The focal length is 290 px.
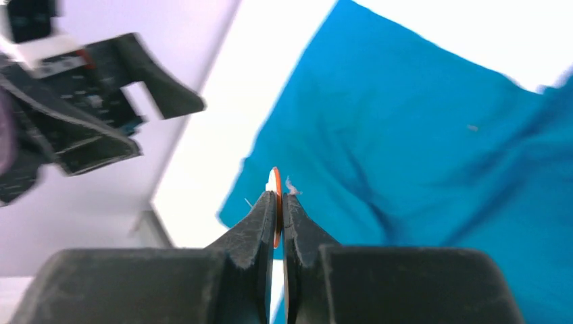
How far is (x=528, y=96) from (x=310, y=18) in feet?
1.235

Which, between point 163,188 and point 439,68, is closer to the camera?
point 439,68

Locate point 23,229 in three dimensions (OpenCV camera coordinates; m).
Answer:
(-0.606, 0.157, 0.673)

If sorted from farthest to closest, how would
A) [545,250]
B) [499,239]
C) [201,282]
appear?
[499,239] > [545,250] > [201,282]

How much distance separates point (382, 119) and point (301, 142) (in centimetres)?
13.6

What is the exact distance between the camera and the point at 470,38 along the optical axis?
329mm

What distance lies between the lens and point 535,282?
0.787 feet

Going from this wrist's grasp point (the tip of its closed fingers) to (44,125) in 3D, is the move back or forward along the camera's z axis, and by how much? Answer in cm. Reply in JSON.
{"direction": "forward", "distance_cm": 9.7}

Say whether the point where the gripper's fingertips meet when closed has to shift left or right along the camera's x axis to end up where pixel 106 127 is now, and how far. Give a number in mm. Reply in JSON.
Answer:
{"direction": "left", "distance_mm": 144}

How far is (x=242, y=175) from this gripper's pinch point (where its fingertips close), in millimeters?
410

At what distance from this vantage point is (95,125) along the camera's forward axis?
0.789 feet

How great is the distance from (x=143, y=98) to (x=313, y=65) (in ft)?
1.456

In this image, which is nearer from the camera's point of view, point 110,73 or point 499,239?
point 499,239

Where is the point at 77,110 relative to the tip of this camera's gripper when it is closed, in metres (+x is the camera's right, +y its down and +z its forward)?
(-0.171, -0.061, 0.095)

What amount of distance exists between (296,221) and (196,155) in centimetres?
64.0

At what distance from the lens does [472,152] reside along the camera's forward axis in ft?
0.972

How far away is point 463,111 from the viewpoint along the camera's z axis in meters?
0.313

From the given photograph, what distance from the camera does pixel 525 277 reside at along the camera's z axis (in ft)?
0.802

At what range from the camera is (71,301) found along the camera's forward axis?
30 millimetres

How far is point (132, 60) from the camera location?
317mm

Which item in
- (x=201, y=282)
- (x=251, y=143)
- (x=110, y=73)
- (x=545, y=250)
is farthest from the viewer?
(x=251, y=143)

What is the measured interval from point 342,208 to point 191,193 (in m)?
0.410

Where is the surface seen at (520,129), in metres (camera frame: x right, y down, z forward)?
(0.220, -0.030, 0.270)

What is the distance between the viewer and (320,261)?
0.034 m

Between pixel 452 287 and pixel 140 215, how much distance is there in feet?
3.002

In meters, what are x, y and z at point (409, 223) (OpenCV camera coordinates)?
(0.138, 0.068, 0.321)

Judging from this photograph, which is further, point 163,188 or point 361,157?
point 163,188
